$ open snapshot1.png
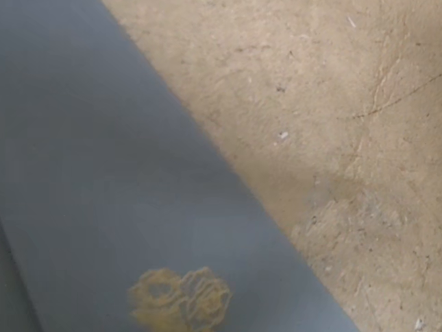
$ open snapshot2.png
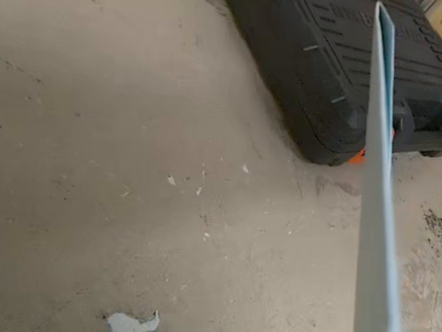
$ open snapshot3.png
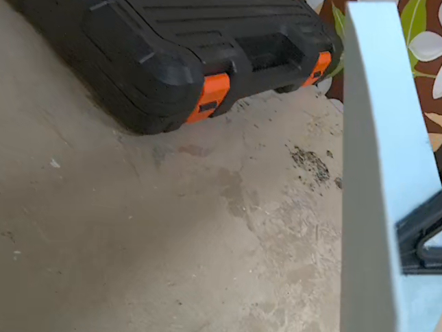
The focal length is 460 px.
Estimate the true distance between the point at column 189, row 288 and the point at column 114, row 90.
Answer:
They're about 17.4 centimeters apart.
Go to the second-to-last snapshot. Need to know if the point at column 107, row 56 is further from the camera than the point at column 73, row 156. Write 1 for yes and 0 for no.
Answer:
1
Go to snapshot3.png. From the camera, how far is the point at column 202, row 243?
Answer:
About 41.9 centimeters.
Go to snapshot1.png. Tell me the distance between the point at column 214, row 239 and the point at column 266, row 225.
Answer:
The distance is about 1.5 centimeters.
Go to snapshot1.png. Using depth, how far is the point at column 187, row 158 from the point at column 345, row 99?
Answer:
Approximately 5.2 centimeters.
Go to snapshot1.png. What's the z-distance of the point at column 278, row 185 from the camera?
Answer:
Maybe 13.0 centimeters.
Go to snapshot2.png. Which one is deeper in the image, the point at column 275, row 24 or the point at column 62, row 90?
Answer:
The point at column 275, row 24, I'd say.
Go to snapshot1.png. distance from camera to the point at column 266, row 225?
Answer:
It's about 12.7 centimeters away.
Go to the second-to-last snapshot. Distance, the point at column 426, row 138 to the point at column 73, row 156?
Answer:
Best guess: 38.4 centimeters.
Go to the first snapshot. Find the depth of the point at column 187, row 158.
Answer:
Close to 12.3 centimeters.
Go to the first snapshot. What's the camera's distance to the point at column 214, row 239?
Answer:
The camera is 12.2 centimeters from the point at column 214, row 239.
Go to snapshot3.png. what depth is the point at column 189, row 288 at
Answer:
Roughly 38.7 centimeters from the viewpoint.
